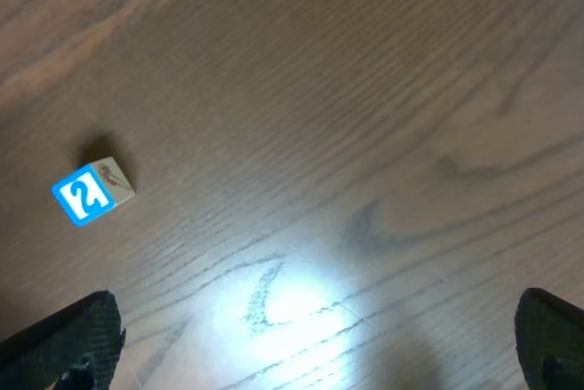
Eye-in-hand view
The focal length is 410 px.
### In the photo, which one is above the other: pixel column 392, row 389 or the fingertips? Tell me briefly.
The fingertips appear above pixel column 392, row 389 in the photo.

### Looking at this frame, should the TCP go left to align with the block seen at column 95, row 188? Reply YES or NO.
YES

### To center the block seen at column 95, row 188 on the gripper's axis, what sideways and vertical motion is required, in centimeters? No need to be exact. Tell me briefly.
You'd move 13 cm to the left and 4 cm down.

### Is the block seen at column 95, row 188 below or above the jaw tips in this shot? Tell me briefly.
In the shot, the block seen at column 95, row 188 is above the jaw tips.

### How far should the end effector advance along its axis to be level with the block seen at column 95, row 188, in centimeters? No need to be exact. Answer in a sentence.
For the fingertips to be even with the block seen at column 95, row 188, the arm must advance 15 cm.

